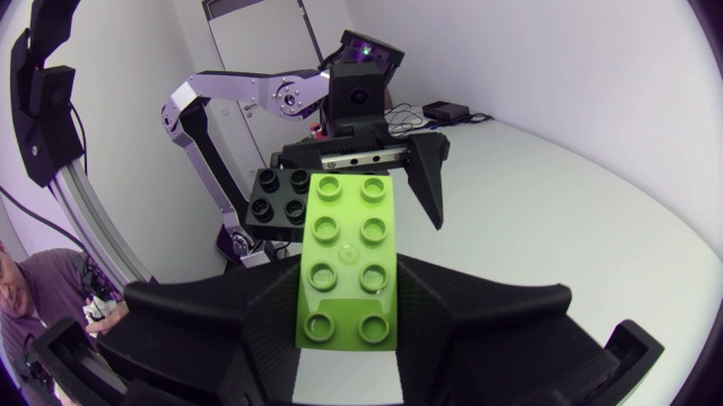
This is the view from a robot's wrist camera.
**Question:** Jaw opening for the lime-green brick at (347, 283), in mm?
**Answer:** 34mm

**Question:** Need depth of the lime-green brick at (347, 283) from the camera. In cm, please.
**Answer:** 8.6cm

